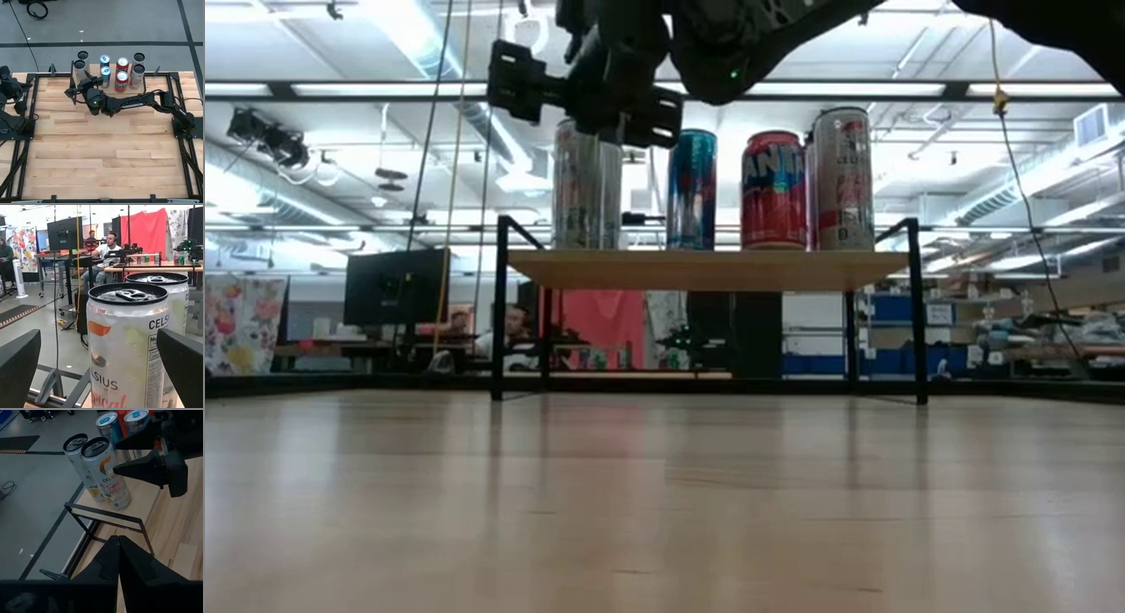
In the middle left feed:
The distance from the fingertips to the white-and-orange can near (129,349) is 22 mm.
